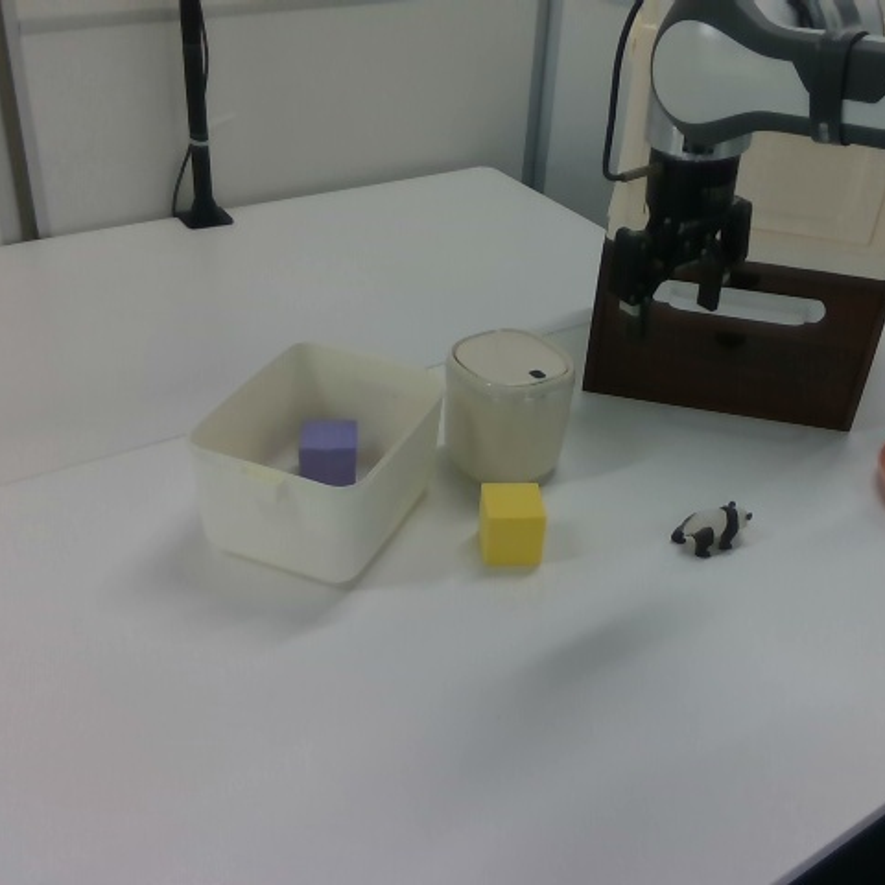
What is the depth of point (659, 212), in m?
0.934
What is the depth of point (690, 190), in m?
0.910
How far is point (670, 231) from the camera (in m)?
0.943
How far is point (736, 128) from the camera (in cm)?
74.2
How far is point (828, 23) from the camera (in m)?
0.753
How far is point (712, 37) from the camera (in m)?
0.719
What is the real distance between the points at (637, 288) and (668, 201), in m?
0.079
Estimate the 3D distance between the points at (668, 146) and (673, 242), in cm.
9.0
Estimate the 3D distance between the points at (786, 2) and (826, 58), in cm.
8.6
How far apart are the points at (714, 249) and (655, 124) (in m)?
0.136
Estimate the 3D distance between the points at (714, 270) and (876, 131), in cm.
34.9
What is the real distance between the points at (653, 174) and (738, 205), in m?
0.105
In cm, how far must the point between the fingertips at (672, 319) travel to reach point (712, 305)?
4.4
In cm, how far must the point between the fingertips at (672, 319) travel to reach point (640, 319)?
5.4
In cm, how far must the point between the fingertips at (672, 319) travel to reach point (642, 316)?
5.5
